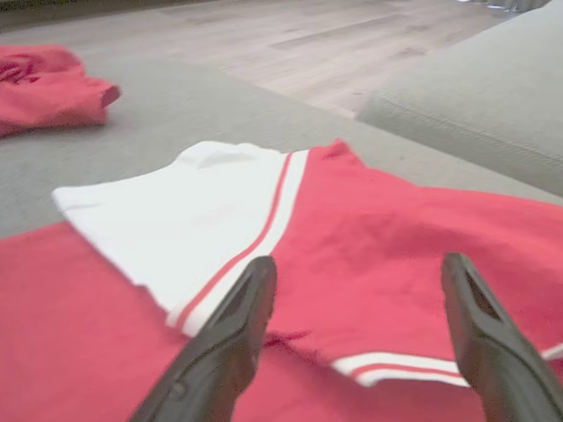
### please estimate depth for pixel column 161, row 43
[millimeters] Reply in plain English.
Pixel column 161, row 43 has a depth from the camera of 1799 mm.

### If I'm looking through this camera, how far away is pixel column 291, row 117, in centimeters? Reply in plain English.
Measured from the camera, pixel column 291, row 117 is 38.0 cm away.

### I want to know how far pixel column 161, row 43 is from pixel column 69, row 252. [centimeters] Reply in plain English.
The 3D distance between pixel column 161, row 43 and pixel column 69, row 252 comes to 176.5 cm.

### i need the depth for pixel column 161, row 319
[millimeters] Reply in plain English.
Pixel column 161, row 319 has a depth from the camera of 180 mm.

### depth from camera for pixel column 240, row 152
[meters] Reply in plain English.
The distance between the lens and pixel column 240, row 152 is 0.279 m.

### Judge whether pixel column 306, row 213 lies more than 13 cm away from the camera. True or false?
true

